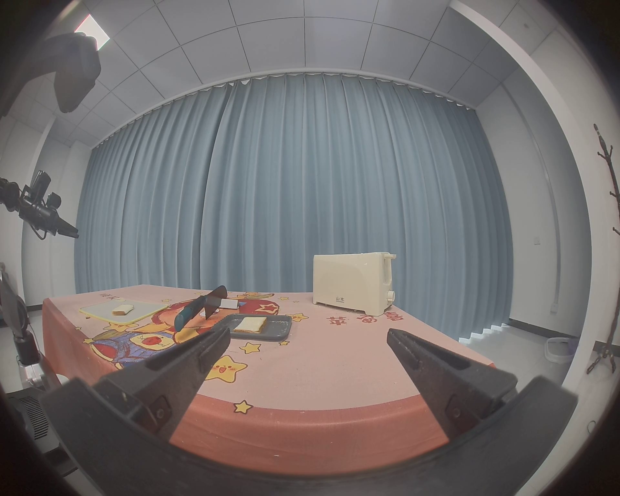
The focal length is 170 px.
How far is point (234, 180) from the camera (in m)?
1.238
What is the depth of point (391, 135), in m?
1.262
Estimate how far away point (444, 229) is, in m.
1.222
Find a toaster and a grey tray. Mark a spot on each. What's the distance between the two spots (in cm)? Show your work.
Toaster: at (354, 281), depth ≈ 43.3 cm
Grey tray: at (276, 329), depth ≈ 32.4 cm
Offset across the image ≈ 20.3 cm
Depth offset = 43.3 − 32.4 = 10.9 cm
Straight-line distance = √(offset across the image² + depth offset²) = √(20.3² + 10.9²) = 23.0 cm
